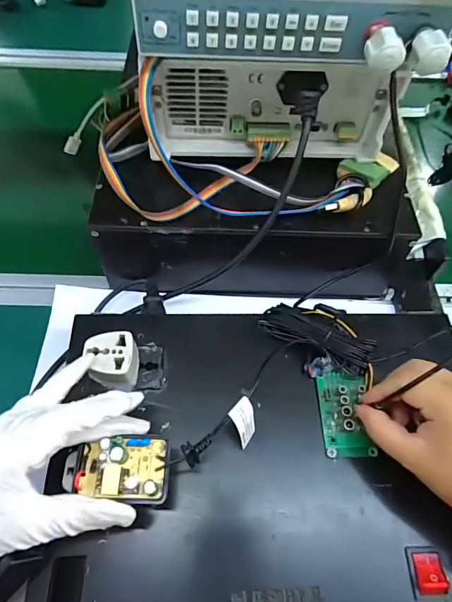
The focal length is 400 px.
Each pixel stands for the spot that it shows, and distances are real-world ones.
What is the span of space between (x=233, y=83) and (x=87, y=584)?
0.391 meters

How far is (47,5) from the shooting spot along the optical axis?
2.479 ft

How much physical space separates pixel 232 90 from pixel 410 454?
1.029 ft

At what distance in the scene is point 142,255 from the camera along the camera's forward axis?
0.425 meters

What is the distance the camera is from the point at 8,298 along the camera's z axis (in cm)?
44.2

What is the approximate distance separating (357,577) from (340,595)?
0.017 metres

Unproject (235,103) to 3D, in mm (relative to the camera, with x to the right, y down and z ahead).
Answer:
(8, -173, 355)

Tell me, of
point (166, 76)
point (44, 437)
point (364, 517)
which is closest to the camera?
point (44, 437)

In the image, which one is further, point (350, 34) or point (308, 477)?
point (308, 477)

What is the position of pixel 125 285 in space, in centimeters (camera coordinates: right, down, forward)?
(-10.5, -1.6, 41.9)

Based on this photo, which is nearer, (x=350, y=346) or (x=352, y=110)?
(x=350, y=346)

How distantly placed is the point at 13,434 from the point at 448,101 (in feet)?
2.433

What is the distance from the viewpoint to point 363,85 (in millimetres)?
342

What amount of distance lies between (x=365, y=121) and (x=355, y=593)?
37.8cm

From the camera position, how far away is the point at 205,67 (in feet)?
1.069

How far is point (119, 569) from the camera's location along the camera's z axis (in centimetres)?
27.3

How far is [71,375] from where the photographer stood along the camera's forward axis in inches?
11.56

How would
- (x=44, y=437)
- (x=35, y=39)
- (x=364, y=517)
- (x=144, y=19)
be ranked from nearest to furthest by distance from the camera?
1. (x=44, y=437)
2. (x=144, y=19)
3. (x=364, y=517)
4. (x=35, y=39)

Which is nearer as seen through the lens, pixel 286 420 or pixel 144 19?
pixel 144 19

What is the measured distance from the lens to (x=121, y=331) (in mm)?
321

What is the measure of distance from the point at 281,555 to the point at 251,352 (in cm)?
15.0

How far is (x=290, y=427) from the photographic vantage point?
1.061ft

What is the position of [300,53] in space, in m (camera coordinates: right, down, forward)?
(0.051, -0.171, 0.282)
